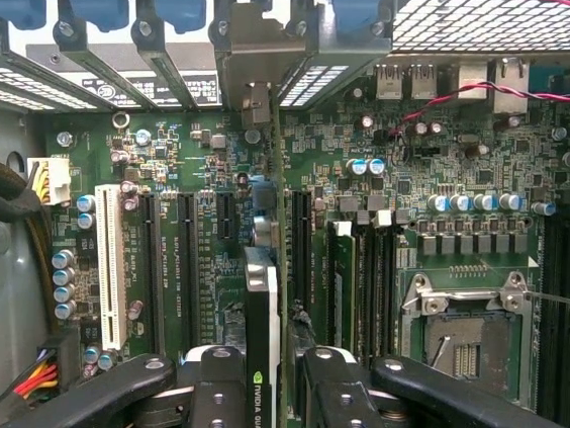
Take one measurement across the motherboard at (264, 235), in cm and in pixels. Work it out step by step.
Physical size ≈ 27.4 cm
Edges: (53, 220), (541, 255)
Apparent size = √((541 - 53)² + (255 - 220)²) = 489 px
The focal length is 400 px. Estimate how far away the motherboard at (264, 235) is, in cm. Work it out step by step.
Depth = focal length · physical size / apparent size = 400 · 27.4 / 489 = 22.4 cm
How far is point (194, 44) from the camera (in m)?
0.21
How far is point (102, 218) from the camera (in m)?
0.20
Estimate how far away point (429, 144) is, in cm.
21.7
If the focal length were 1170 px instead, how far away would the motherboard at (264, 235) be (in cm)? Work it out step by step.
Depth = focal length · physical size / apparent size = 1170 · 27.4 / 489 = 65.6 cm
